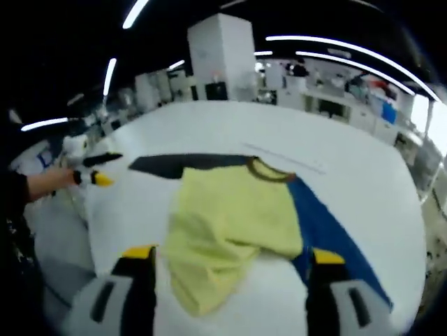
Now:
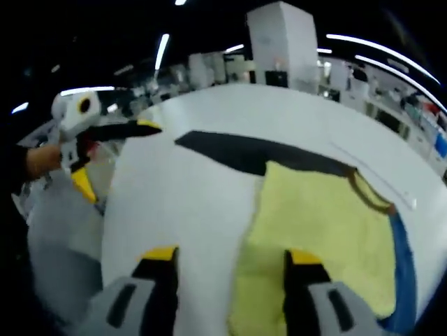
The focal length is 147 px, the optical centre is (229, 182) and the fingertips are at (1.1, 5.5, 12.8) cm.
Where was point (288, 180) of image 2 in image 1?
[196, 178]
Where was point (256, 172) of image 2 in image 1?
[178, 177]
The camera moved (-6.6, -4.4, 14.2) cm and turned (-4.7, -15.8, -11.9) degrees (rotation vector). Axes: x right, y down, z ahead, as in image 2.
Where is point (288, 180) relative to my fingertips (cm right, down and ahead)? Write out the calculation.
Same point in image 1: (196, 178)
Lens distortion: too large to triangulate
Estimated depth ≈ 23.8 cm
Right of the camera ≈ 10.1 cm
Down from the camera ≈ -0.3 cm
From the fingertips = (right, down, depth) - fingertips = (10.1, -0.3, 23.8) - (1.1, 5.5, 12.8) = (9.0, -5.8, 11.0) cm
Would the fingertips close on that exact spot? no
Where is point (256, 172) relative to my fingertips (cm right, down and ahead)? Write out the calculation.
Same point in image 1: (178, 177)
Lens distortion: too large to triangulate
Estimated depth ≈ 26.4 cm
Right of the camera ≈ 5.0 cm
Down from the camera ≈ -1.8 cm
From the fingertips = (right, down, depth) - fingertips = (5.0, -1.8, 26.4) - (1.1, 5.5, 12.8) = (3.9, -7.3, 13.6) cm
Would the fingertips close on that exact spot? no
